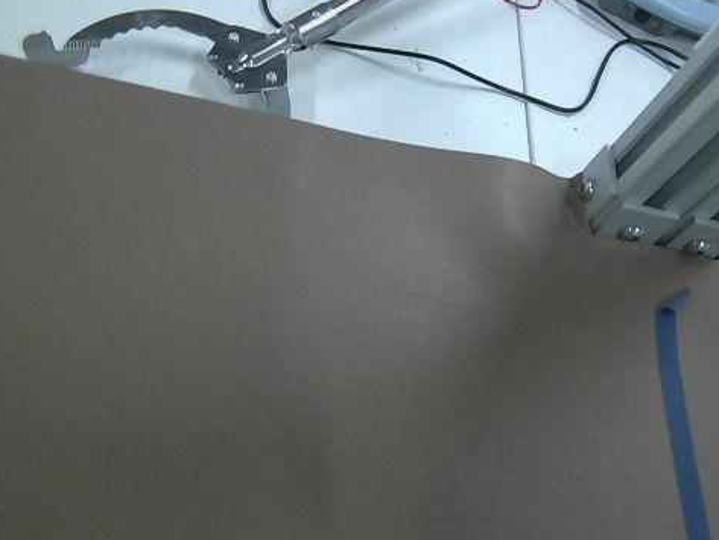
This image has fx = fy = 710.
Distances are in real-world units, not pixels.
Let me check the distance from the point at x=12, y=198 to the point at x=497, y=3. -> 42.3 cm
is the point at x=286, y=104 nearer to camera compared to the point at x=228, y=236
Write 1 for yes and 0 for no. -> 0
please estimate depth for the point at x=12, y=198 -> 24.5 cm
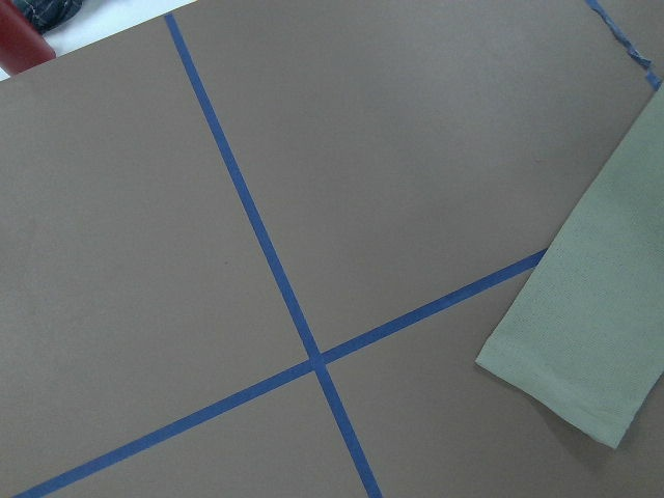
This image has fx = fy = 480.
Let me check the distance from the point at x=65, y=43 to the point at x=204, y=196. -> 35.3 cm
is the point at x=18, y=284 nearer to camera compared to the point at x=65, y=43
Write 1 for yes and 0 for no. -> 1
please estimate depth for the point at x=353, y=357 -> 40.0 cm
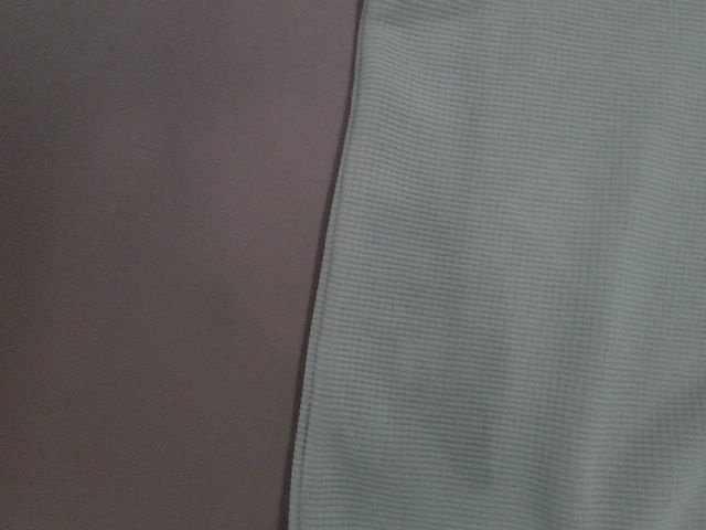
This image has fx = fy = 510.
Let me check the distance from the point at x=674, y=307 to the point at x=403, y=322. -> 9.4 cm
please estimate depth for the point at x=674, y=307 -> 17.7 cm
